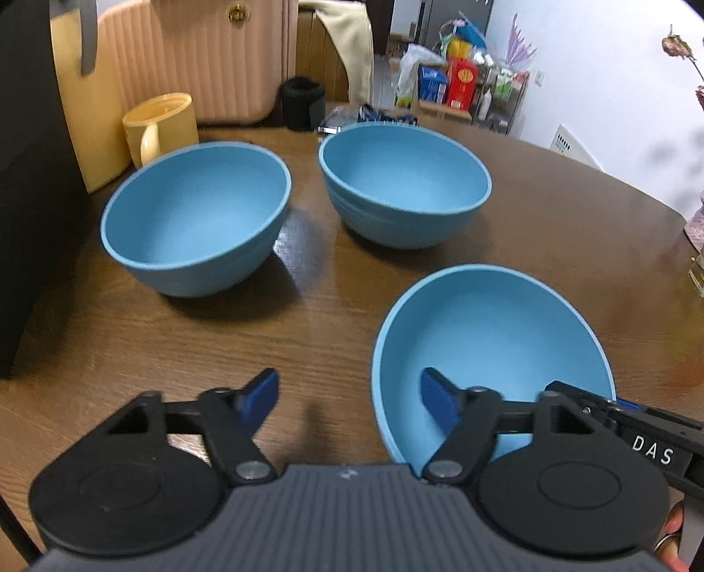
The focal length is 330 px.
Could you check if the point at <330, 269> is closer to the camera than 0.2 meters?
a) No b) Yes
a)
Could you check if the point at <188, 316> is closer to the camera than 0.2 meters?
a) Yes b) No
b)
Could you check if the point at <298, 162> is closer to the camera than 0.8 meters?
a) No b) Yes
b)
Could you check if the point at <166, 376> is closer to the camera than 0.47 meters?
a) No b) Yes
b)
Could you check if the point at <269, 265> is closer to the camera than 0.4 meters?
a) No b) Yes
b)
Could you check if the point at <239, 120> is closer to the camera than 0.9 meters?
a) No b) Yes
b)
